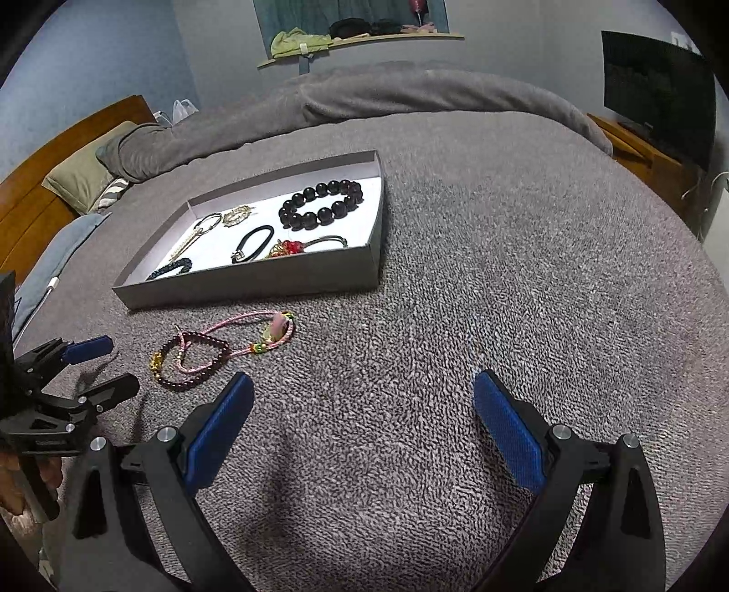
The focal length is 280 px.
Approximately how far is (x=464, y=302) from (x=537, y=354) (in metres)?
0.06

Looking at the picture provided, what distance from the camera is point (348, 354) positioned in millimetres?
156

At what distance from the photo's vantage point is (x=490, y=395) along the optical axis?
9.6 centimetres

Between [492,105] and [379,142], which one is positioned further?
[492,105]

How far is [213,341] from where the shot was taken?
17.8 centimetres

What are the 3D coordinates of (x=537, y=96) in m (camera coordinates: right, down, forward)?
(0.438, -0.500, 0.451)

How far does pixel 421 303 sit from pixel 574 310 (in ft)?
0.33

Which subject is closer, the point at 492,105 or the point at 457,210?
the point at 457,210

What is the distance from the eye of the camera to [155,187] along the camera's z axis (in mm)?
675

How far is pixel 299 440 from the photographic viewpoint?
0.13 meters

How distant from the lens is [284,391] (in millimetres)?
149

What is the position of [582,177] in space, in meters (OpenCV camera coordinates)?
(0.279, -0.152, 0.246)

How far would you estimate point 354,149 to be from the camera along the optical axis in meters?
0.42

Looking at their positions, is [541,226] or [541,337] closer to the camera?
[541,337]

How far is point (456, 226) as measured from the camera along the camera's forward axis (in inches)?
8.38

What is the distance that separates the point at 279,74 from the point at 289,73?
0.285 ft

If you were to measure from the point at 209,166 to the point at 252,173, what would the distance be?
0.30m

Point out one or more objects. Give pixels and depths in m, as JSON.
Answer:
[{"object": "grey bed", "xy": [500, 274], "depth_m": 0.168}]
